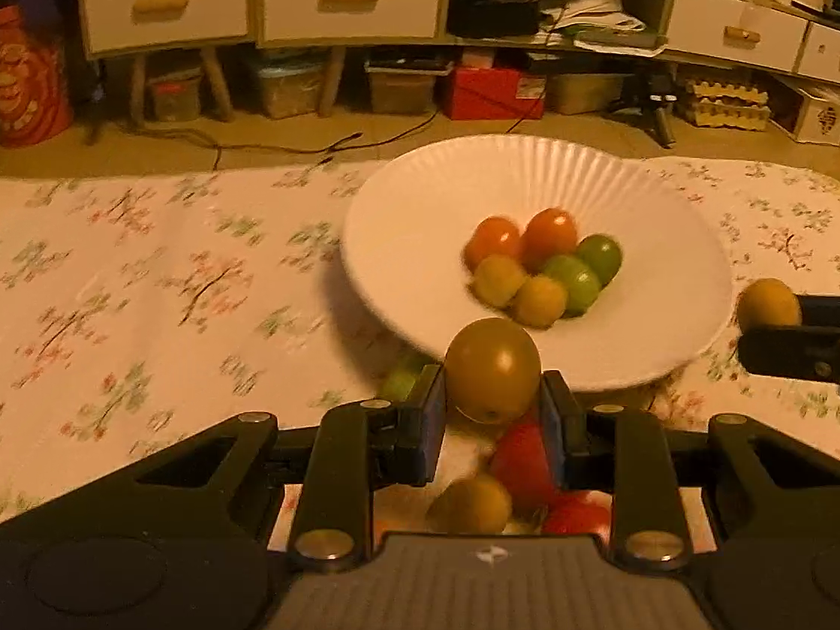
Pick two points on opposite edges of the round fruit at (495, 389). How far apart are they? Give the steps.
Physical size ≈ 3.0 cm
Endpoints: (486, 319), (501, 430)
Size in the image = √((501 - 486)² + (430 - 319)²) = 112 px
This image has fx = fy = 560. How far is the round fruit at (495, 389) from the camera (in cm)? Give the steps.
Distance from the camera = focal length · physical size / size in the image = 560 · 3.0 / 112 = 15.0 cm
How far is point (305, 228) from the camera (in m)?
0.332
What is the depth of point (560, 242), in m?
0.308
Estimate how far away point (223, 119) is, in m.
1.114
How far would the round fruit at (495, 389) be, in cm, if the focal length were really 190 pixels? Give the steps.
Distance from the camera = focal length · physical size / size in the image = 190 · 3.0 / 112 = 5.1 cm
